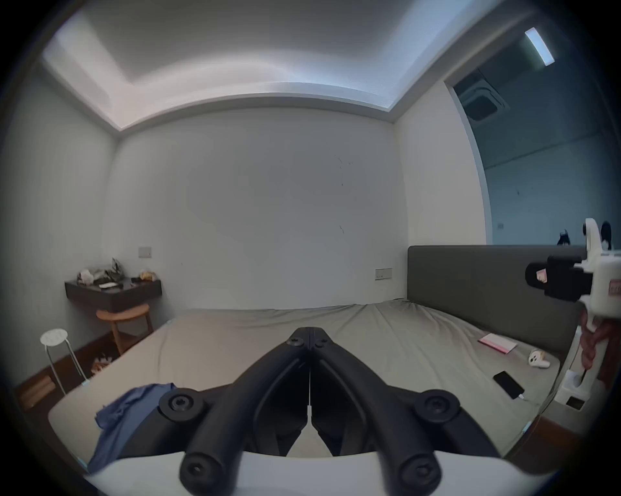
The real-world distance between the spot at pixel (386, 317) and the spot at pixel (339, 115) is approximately 1.86 metres.
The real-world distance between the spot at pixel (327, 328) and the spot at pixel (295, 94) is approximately 1.94 metres.
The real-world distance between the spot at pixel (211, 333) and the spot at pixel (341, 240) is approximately 1.18 metres.
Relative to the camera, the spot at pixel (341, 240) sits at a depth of 1.50 metres.
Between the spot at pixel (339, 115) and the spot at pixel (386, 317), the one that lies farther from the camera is the spot at pixel (339, 115).
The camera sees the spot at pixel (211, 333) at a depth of 0.93 metres.
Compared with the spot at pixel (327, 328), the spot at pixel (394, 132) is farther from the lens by 0.52 metres.
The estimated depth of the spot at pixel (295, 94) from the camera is 1.29 metres.
